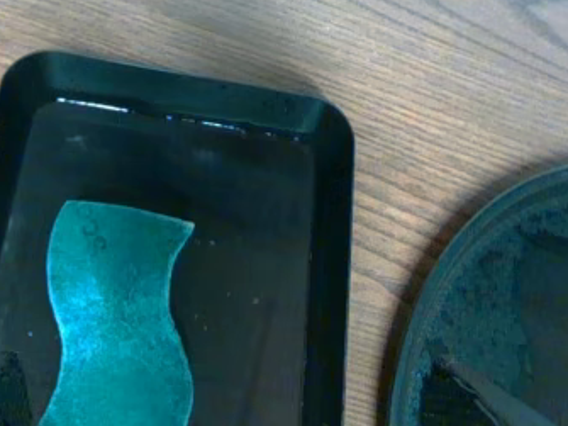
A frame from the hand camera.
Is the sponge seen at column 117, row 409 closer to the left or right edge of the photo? left
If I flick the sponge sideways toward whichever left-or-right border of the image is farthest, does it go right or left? right
